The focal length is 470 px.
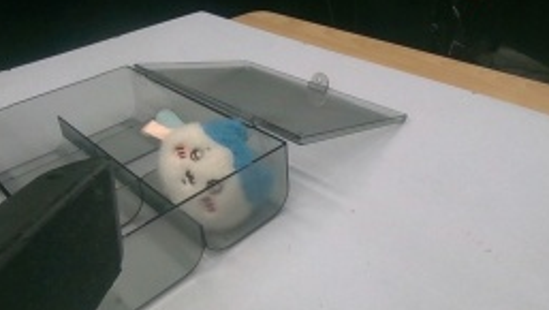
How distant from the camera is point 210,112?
0.980 feet

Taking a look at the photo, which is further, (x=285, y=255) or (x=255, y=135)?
(x=255, y=135)

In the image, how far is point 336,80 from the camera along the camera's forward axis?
42.7 cm

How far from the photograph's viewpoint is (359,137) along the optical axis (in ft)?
1.108

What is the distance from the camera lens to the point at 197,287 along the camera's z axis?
0.231 metres

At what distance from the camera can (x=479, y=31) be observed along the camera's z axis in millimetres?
1963

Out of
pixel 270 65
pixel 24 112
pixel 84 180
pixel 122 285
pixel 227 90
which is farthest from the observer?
pixel 270 65

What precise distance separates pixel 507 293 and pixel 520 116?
182 mm

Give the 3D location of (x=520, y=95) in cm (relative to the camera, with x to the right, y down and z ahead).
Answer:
(22.2, -5.4, 40.7)

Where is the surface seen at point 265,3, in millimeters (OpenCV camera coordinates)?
(-24, -450, 1365)

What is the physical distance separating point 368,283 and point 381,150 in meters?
0.121

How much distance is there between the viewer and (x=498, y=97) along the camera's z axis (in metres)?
0.405

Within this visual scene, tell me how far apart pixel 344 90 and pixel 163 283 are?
0.244 meters

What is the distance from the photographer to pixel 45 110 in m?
0.336

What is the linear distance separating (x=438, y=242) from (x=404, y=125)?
12.5 cm

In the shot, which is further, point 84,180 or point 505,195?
point 505,195

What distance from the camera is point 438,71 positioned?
0.465m

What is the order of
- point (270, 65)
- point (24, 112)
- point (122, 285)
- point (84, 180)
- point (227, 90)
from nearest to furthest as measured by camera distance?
1. point (84, 180)
2. point (122, 285)
3. point (24, 112)
4. point (227, 90)
5. point (270, 65)

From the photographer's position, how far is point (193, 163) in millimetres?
252

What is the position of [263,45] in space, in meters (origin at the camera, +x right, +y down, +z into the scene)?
(-0.011, -0.122, 0.517)

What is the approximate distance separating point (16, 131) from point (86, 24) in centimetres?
60.2

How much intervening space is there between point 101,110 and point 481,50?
1.989 meters

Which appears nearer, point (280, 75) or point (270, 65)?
point (280, 75)
